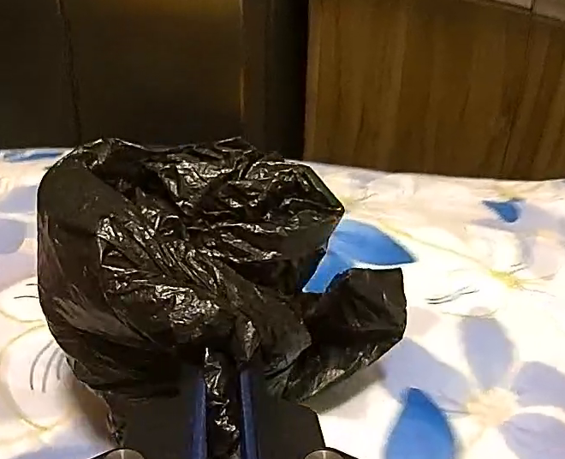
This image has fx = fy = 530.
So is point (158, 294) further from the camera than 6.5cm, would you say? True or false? true
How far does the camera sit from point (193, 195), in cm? about 15.3cm
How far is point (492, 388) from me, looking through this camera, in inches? about 7.2in
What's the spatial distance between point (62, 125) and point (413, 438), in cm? about 90.7cm
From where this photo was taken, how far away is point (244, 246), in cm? about 14.3cm
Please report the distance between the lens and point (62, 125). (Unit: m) about 0.900m
